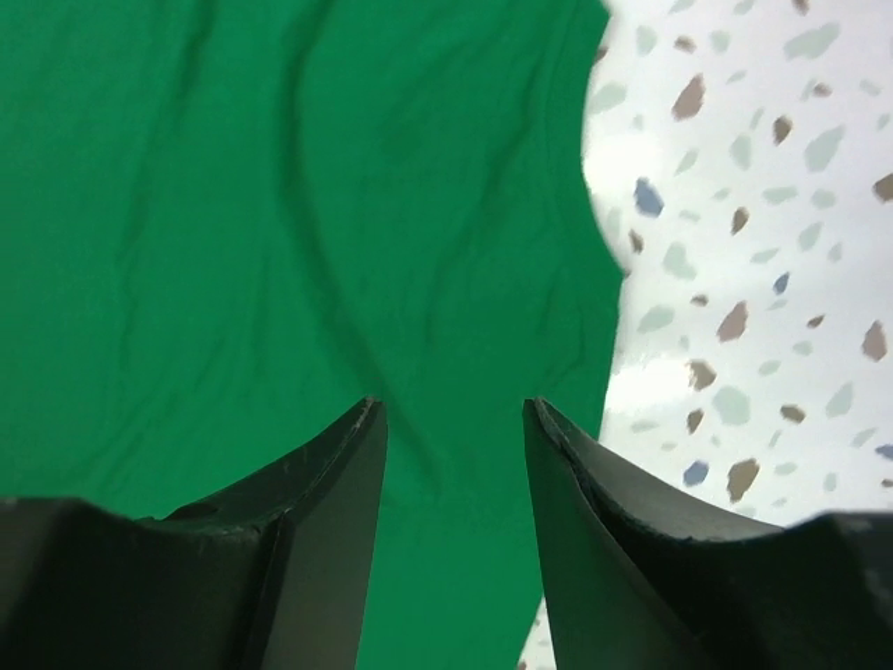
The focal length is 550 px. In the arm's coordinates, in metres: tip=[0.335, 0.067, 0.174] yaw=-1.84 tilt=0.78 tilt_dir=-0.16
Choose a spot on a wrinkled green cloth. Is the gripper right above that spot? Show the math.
Wrinkled green cloth: pixel (279, 210)
Where the gripper would land: (487, 347)
Gap right in the picture ≈ -0.116 m
Gap up in the picture ≈ 0.077 m
Picture right, in the arm's axes = (cos(yaw), sin(yaw)) = (cos(-1.84), sin(-1.84)) = (-0.266, -0.964)
Picture up, in the arm's axes = (-sin(yaw), cos(yaw)) = (0.964, -0.266)
Move = gap right × picture right + gap up × picture up = -0.116 × (-0.266, -0.964) + 0.077 × (0.964, -0.266) = (0.105, 0.091) m
Target = tip + move = (0.335, 0.067) + (0.105, 0.091) = (0.440, 0.158) m
Distance to move = √(0.105² + 0.091²) = 0.139 m
Lined up (within 0.02 m)? 0.139 ≥ 0.02, so no
